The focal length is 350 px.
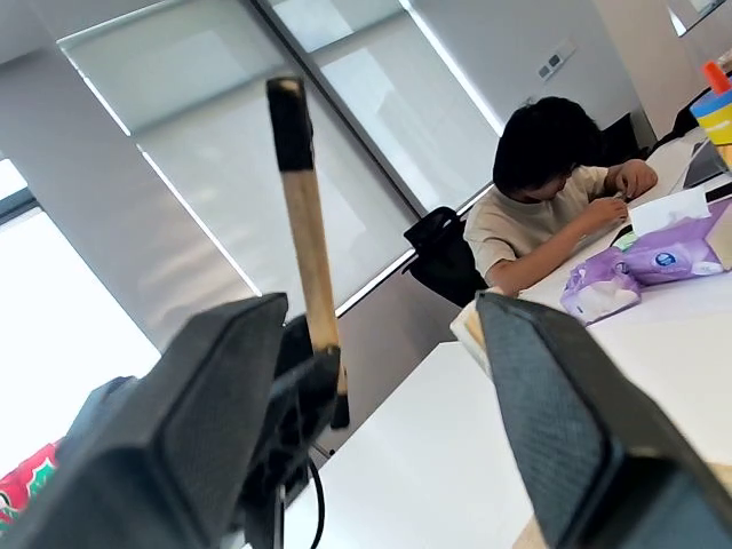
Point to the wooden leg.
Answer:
(307,229)

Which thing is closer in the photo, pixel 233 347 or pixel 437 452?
pixel 233 347

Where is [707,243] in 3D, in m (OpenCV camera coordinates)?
(0.440, -0.063, 0.449)

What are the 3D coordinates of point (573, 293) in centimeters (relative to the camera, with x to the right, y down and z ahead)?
(33.9, 0.4, 58.1)

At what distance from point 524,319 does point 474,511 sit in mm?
416

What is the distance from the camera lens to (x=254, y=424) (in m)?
0.08

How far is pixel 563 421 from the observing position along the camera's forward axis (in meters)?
0.06

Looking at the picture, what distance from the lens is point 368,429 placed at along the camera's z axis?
2.723ft

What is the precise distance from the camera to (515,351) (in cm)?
7.5

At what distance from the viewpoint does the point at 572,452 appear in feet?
0.20

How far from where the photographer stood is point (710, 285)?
17.80 inches

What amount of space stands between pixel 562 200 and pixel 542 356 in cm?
120.4

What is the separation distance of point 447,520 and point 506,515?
8.2cm

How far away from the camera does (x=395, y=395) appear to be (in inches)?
35.49

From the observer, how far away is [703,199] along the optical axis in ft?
1.51

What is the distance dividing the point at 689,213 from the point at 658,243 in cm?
5.2

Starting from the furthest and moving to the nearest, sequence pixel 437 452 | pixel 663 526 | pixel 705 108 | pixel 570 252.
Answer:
1. pixel 570 252
2. pixel 437 452
3. pixel 705 108
4. pixel 663 526

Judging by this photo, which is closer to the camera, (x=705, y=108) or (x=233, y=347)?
(x=233, y=347)
